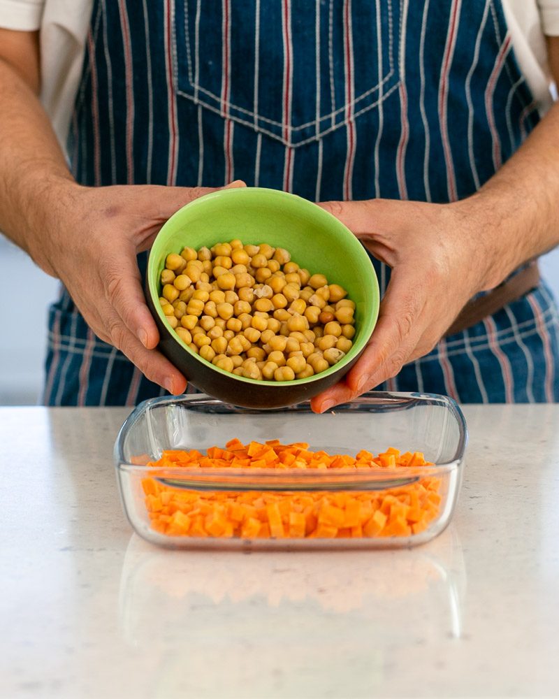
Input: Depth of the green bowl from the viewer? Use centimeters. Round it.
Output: 85 centimeters
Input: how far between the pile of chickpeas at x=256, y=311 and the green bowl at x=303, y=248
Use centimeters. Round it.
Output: 5 centimeters
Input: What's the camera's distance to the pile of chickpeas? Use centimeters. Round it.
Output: 83 centimeters
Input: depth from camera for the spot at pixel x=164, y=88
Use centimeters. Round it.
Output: 102 centimeters
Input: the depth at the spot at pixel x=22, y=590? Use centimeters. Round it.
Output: 72 centimeters
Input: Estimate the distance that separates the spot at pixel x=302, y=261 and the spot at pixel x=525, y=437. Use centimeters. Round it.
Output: 21 centimeters
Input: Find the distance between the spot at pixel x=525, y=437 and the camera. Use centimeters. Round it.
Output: 94 centimeters
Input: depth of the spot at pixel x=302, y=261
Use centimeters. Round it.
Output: 85 centimeters
